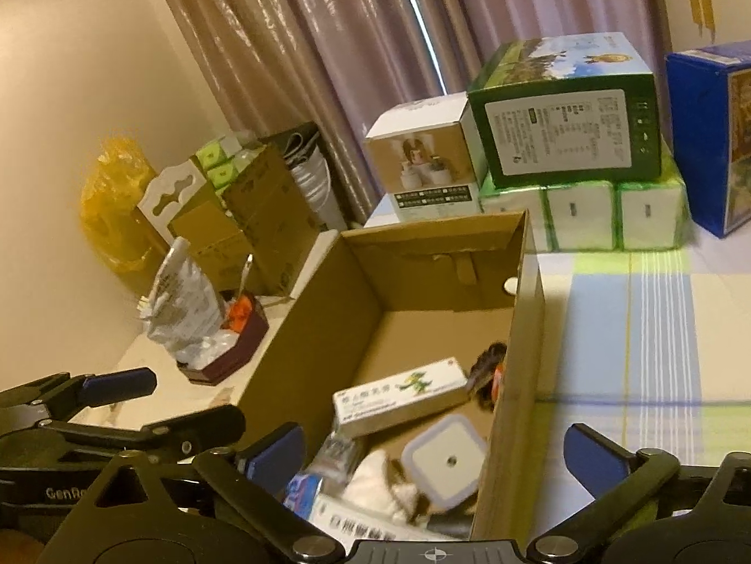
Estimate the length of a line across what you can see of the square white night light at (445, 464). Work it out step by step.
True size ≈ 6.8 cm
Opposite edges: (416, 486), (481, 438)
Apparent size = sqrt((481 - 416)^2 + (486 - 438)^2) = 81 px
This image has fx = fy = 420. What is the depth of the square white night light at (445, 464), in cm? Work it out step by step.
Distance from the camera = focal length * true size / apparent size = 420 * 6.8 / 81 = 35.3 cm
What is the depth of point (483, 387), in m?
0.393
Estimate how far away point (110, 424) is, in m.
1.089
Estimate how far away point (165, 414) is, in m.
1.026
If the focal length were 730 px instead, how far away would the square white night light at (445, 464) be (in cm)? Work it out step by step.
Distance from the camera = focal length * true size / apparent size = 730 * 6.8 / 81 = 61.3 cm
